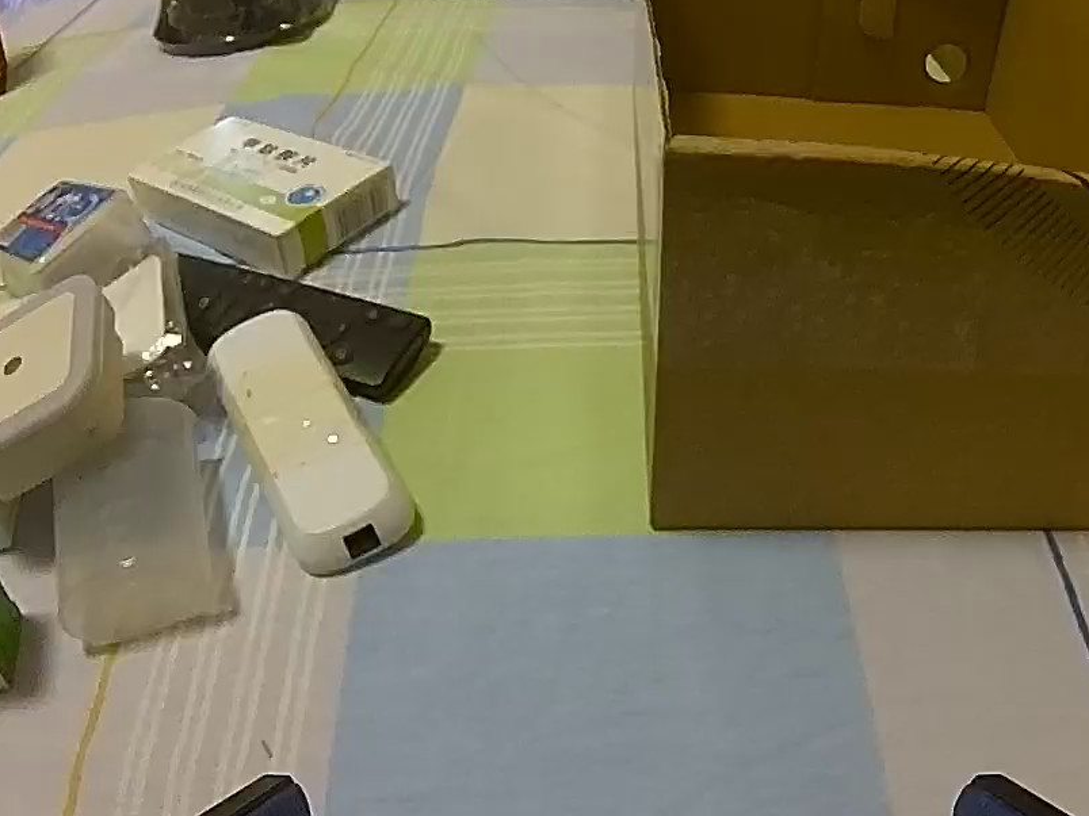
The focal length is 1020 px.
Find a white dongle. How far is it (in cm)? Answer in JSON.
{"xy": [336, 491], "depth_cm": 29.9}
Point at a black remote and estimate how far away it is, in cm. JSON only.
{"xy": [373, 345], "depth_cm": 35.5}
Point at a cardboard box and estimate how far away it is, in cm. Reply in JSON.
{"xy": [982, 253], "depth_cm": 23.5}
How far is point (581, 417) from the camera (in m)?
0.348
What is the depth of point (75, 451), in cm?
27.6
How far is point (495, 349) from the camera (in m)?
0.372
